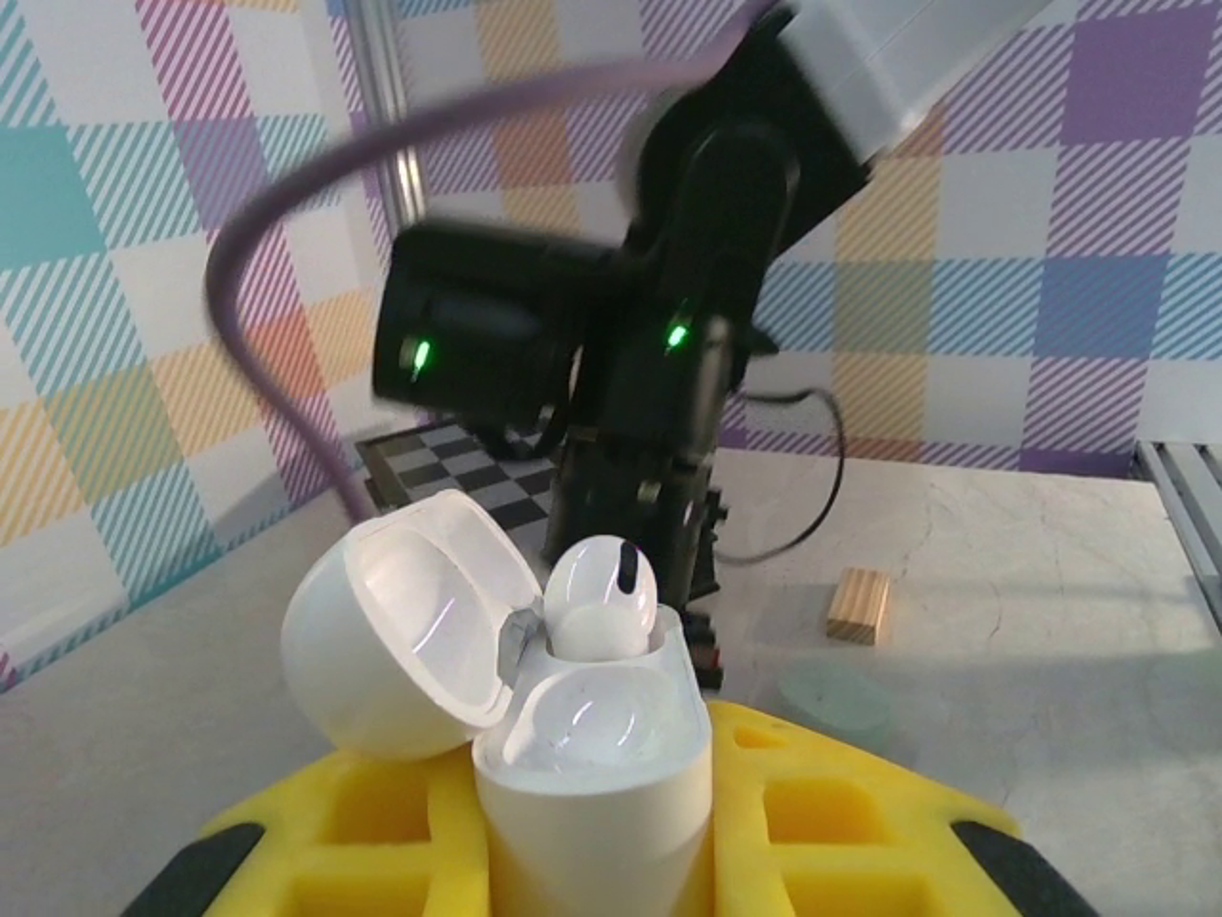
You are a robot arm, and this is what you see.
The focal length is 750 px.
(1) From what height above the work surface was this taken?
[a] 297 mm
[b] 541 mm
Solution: [a]
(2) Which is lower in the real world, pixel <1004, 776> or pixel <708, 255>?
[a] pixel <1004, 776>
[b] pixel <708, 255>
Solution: [a]
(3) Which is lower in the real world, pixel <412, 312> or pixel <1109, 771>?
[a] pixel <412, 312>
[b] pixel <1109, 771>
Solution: [b]
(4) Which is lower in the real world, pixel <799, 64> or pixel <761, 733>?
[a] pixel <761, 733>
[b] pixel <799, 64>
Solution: [a]
